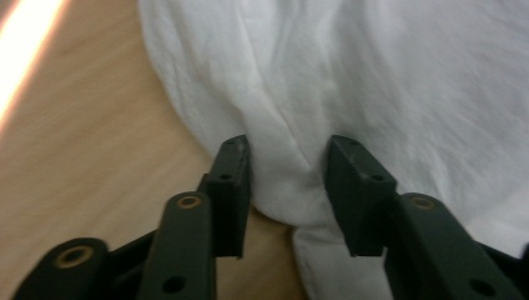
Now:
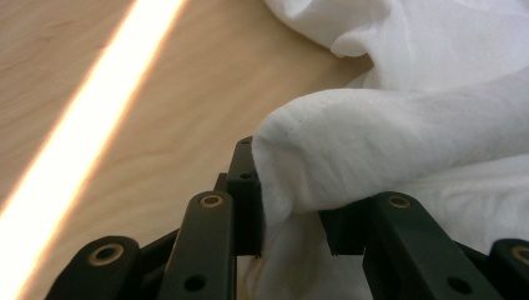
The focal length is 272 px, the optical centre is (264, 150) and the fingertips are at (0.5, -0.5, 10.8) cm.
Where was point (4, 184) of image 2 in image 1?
out of view
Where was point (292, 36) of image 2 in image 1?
[186, 139]
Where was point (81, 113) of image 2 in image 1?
out of view
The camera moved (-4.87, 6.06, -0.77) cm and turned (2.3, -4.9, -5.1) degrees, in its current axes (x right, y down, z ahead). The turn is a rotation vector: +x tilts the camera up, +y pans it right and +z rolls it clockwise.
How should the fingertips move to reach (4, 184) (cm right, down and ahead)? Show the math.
Same point in image 1: out of view, so can't triangulate
Depth ≈ 16.0 cm
Right of the camera ≈ -15.5 cm
Down from the camera ≈ 2.0 cm
From the fingertips = (right, down, depth) − fingertips = (-15.5, 2.0, 16.0) − (0.5, -0.5, 10.8) = (-16.0, 2.5, 5.2) cm
If I closed now, would that point be between the fingertips? no
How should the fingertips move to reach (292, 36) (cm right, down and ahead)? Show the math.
Same point in image 1: (186, 139)
Lens distortion: small
Without the rotation = (186, 139) rotated by (-2.3, 4.9, 5.1) degrees = (211, 144)
Disparity in y = 144 − 36 = 108 px
Pixels from centre = 144 − 150 = -6 px
Depth = (focal length × move down − pixels from centre × move ahead) ÷ disparity = (272 × 6.06 − (-6) × (-0.77)) ÷ 108 = (1648.32 − 4.62) ÷ 108 = 1643.7 ÷ 108 = 15.2 cm
Right of the camera = (x − centre x) × depth ÷ focal length = (292 − 264) × 15.2 ÷ 272 = 1.6 cm
Down from the camera = (y − centre y) × depth ÷ focal length = (36 − 150) × 15.2 ÷ 272 = -6.4 cm
From the fingertips = (right, down, depth) − fingertips = (1.6, -6.4, 15.2) − (0.5, -0.5, 10.8) = (1.1, -5.9, 4.4) cm
If I closed now, would that point be between the fingertips? no
